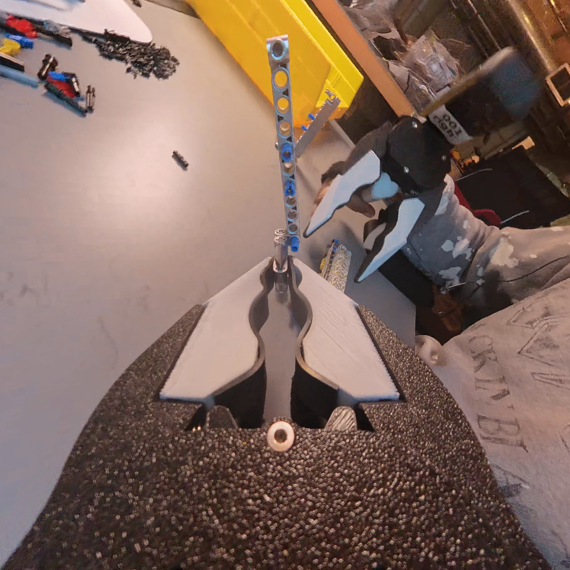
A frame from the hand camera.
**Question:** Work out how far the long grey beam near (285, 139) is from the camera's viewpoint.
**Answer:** Approximately 10.6 cm.

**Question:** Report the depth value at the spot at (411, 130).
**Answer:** Approximately 23.3 cm.

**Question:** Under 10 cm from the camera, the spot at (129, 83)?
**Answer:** No.

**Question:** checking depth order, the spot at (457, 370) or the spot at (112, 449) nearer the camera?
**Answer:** The spot at (112, 449).

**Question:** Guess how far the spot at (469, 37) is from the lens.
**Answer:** Approximately 439.0 cm.

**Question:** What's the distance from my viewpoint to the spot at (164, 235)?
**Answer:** Approximately 17.8 cm.

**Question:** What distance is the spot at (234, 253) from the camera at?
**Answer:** Approximately 21.3 cm.

